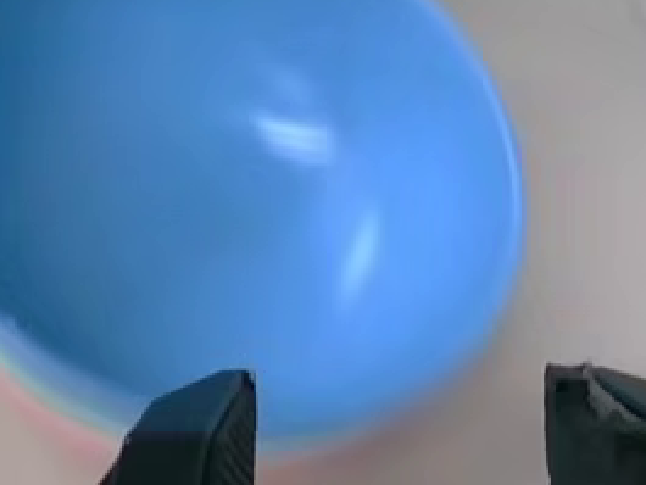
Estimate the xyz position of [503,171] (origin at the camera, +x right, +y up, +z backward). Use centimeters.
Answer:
(4.5, 1.8, -24.5)

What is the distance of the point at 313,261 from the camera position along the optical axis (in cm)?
26.4

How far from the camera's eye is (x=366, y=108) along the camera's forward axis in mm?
269

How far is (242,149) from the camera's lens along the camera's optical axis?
10.62 inches

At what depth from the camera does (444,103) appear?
0.850 feet

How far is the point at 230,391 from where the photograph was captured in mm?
89

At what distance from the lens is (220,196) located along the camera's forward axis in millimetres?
266

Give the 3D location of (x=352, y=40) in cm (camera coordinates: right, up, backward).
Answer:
(0.7, 5.5, -26.4)

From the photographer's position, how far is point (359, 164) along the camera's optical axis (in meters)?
0.270

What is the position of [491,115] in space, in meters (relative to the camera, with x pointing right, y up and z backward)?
(0.043, 0.033, -0.251)

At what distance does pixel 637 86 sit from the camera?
382 mm

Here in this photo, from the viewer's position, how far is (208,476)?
0.234ft
